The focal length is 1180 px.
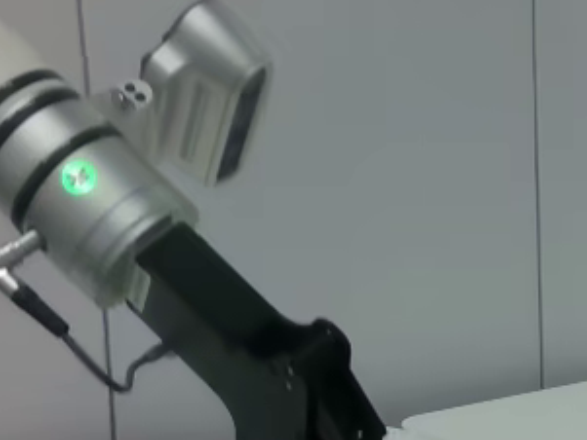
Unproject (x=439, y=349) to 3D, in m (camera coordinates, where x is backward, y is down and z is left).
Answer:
(-1.009, 0.112, -0.126)

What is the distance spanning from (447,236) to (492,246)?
1.83 inches

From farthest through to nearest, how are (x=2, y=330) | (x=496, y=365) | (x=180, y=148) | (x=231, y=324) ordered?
(x=496, y=365) → (x=2, y=330) → (x=180, y=148) → (x=231, y=324)

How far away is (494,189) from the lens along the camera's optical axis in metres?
1.02

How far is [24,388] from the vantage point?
881 mm

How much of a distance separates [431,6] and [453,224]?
0.604 ft

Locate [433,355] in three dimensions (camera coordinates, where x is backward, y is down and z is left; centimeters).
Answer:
(-100.8, 11.7, -12.1)

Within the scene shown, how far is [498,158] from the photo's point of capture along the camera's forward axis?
102.1 centimetres

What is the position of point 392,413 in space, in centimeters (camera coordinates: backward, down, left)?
(-99.4, 16.5, -8.4)

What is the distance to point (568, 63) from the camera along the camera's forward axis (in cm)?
104.2

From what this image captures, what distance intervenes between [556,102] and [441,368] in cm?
25.9

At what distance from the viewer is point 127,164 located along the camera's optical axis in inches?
20.75

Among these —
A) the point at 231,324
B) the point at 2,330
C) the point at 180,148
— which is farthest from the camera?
the point at 2,330

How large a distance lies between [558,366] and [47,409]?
1.491 feet

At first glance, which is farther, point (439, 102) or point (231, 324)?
point (439, 102)

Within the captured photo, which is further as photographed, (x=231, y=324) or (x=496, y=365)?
(x=496, y=365)

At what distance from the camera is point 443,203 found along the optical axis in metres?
1.00

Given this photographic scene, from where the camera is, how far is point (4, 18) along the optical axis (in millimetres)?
867

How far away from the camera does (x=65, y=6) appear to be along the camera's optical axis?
881 mm

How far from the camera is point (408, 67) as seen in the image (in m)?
0.98

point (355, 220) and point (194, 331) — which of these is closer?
point (194, 331)

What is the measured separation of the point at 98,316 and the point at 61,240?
15.27 inches

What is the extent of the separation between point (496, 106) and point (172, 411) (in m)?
0.38
